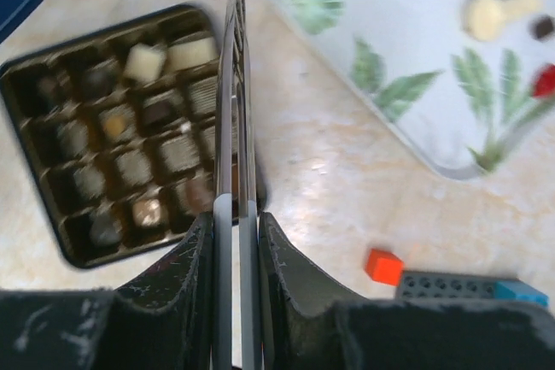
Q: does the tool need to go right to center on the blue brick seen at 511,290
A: yes
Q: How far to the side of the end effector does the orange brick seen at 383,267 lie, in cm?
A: right by 13 centimetres
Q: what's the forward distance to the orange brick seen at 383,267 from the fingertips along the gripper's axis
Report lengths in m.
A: 0.07 metres
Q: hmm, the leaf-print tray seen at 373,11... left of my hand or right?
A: right
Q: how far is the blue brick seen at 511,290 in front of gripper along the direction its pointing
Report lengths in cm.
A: 5 centimetres
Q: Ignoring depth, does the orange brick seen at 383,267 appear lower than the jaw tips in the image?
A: yes
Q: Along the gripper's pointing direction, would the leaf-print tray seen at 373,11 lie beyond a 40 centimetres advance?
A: no
